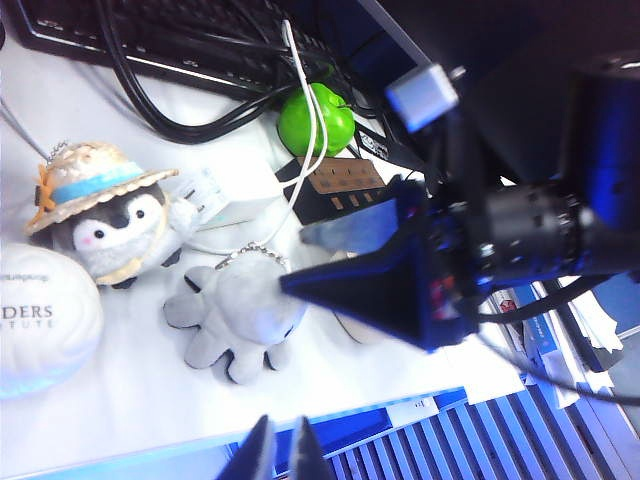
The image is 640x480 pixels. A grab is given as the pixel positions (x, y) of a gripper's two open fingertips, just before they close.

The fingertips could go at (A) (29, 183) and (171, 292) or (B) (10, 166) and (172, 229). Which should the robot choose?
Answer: B

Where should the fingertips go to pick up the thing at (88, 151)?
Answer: [[25, 140], [156, 232]]

